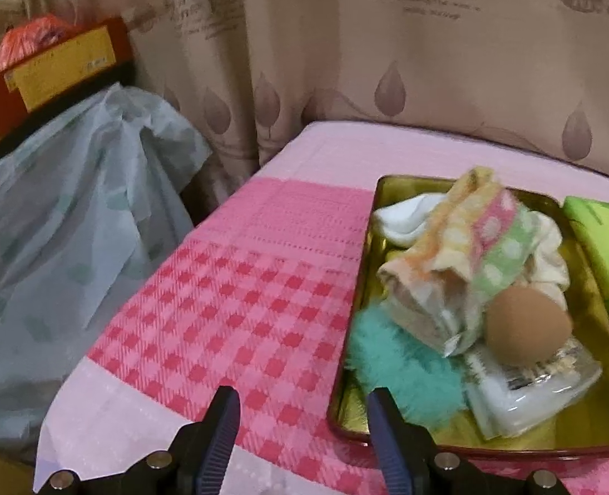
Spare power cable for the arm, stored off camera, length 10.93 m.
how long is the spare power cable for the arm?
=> The spare power cable is 10.93 m long.
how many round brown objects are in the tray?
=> Just one
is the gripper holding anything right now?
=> No, the gripper's jaws are open and empty.
For this image, determine the depth of the brown sponge ball located at (524, 324). Report lengths in centimetres. Answer in a sentence.
=> Along the camera's viewing axis, the brown sponge ball located at (524, 324) is 13.8 centimetres out.
Do you think the spot located at (464, 264) or the pink checked bedspread located at (225, 320) is closer to the camera? Answer in a sentence.
=> Between the pink checked bedspread located at (225, 320) and the spot located at (464, 264), the nearer to the camera turns out to be the spot located at (464, 264).
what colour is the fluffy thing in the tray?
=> The fluffy thing is teal.
